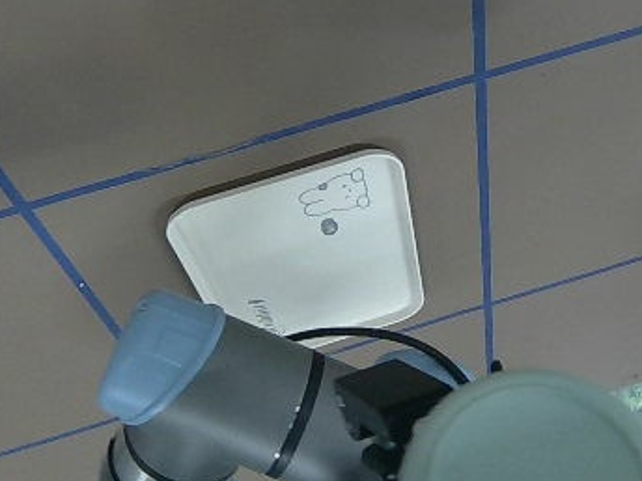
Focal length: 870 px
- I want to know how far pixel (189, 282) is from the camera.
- Pixel (189, 282) sits about 86.4 cm away.
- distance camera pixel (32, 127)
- It's roughly 65.7 cm from the lens.
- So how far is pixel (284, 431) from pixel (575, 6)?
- approx 40.9 cm
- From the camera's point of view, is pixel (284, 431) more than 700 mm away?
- No
